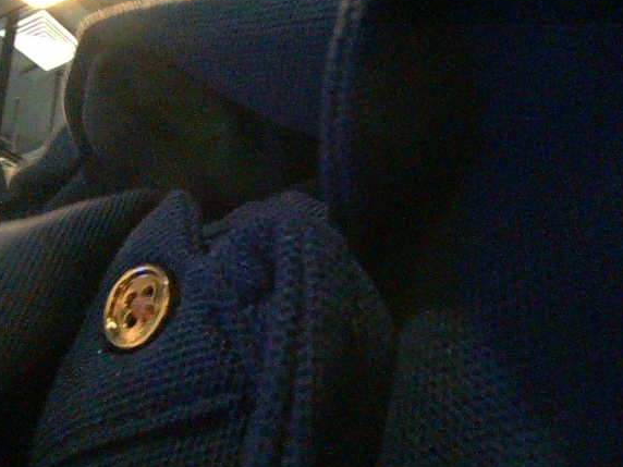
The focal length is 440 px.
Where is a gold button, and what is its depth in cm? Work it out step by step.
Position in the image: (138, 307)
Endpoints: (115, 347), (156, 266)
Size in pixels = √((156 - 115)² + (347 - 266)²) = 91 px
Physical size ≈ 1.3 cm
Distance from the camera = focal length · physical size / size in pixels = 440 · 1.3 / 91 = 6.3 cm
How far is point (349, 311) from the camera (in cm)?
6.0
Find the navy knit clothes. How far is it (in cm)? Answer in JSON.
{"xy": [301, 327], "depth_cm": 5.8}
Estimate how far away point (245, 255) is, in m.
0.06
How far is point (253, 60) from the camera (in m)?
0.07
